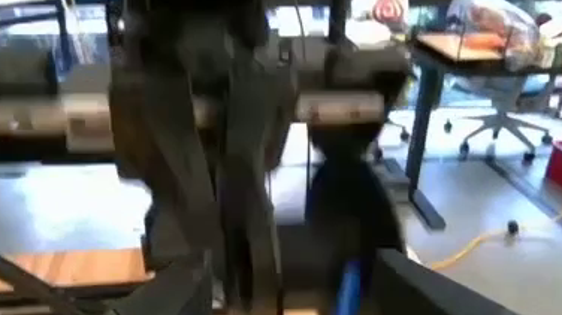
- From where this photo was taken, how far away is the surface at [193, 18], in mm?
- about 204 millimetres
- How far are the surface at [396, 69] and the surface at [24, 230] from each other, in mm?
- about 2428 millimetres
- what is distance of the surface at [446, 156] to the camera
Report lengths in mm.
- about 3270 millimetres
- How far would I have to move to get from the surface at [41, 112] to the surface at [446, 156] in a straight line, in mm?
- about 3300 millimetres
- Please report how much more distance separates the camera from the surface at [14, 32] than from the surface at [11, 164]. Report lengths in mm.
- about 2636 millimetres
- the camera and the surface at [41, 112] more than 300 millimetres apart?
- no
